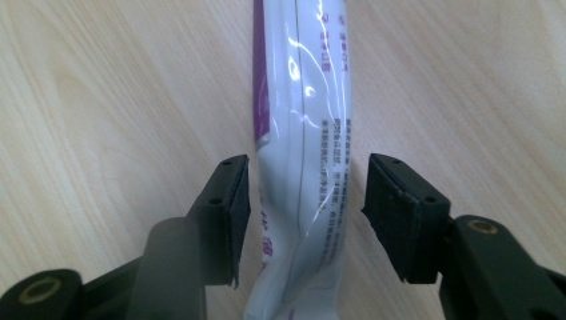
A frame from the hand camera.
Next, the distance between pixel [242, 306] and pixel [270, 192].
A: 3.7 centimeters B: 5.9 centimeters

B: 5.9 centimeters

In the actual world, pixel [333, 22] is how far from pixel [287, 147]?
A: 8.6 centimeters B: 4.5 centimeters C: 16.3 centimeters

B: 4.5 centimeters

Kindly provide the distance between pixel [385, 142] and pixel [357, 251].
A: 9.6 centimeters B: 4.8 centimeters

B: 4.8 centimeters

Which has the larger depth value, pixel [333, 22] or pixel [385, 142]?
A: pixel [385, 142] B: pixel [333, 22]

A: pixel [385, 142]

